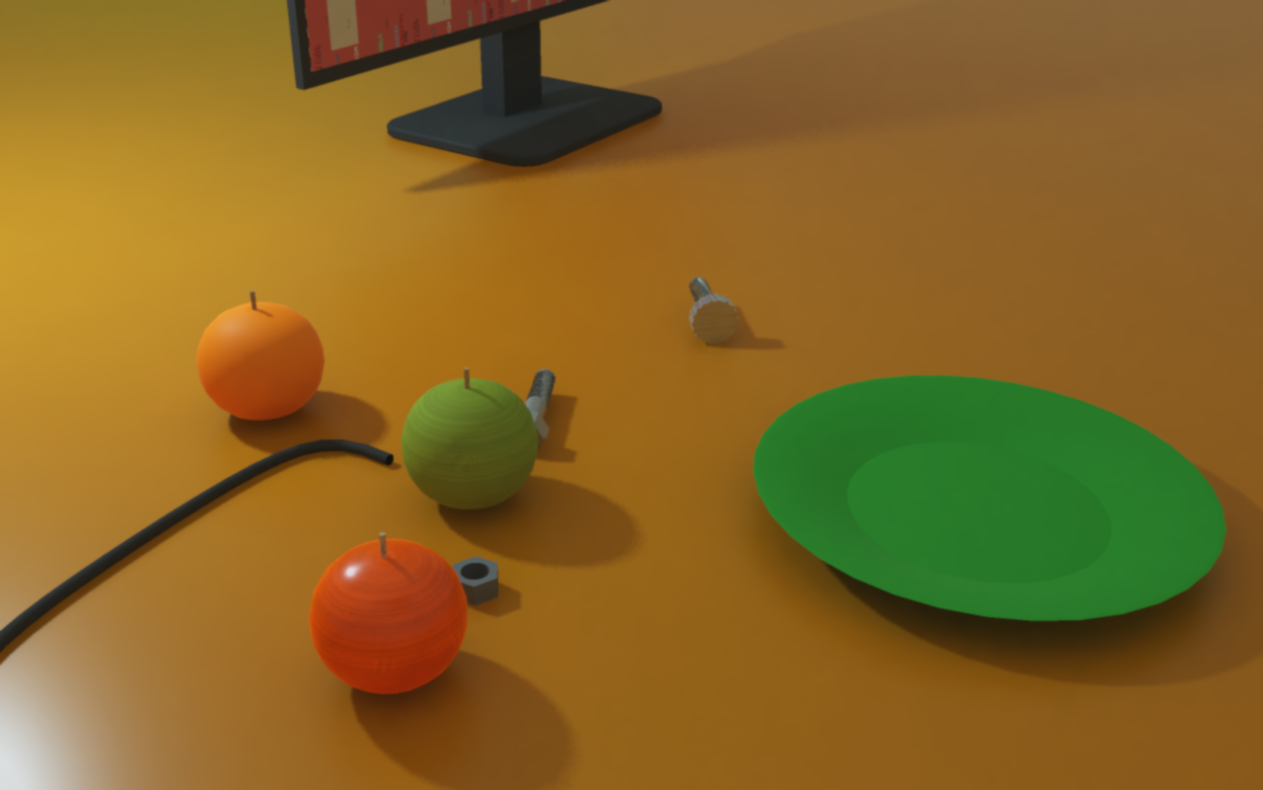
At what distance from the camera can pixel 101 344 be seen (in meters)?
0.78

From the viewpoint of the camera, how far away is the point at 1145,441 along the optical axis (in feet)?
2.15

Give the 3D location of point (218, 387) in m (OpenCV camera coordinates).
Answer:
(-0.210, -0.004, 0.669)

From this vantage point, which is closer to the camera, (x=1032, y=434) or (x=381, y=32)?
(x=1032, y=434)

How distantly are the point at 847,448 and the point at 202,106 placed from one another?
0.81m

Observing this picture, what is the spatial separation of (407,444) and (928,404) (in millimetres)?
277

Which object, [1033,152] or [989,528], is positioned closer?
[989,528]

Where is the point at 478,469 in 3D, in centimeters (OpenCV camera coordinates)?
(-6.9, 3.4, 59.2)

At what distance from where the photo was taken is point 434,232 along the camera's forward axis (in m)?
0.94

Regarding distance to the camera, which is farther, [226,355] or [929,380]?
[929,380]

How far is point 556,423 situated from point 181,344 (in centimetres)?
24.4

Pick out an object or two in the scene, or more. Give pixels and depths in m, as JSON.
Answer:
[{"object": "plate", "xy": [989, 498], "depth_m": 0.632}, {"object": "bolt", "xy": [711, 313], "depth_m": 0.778}]

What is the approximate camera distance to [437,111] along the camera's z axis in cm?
118.2

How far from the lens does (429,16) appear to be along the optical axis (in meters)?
1.04

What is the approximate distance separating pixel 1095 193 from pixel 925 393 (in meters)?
0.43

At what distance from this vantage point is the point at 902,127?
1.19m

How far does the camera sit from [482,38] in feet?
3.60

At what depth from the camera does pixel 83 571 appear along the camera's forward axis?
56.7 centimetres
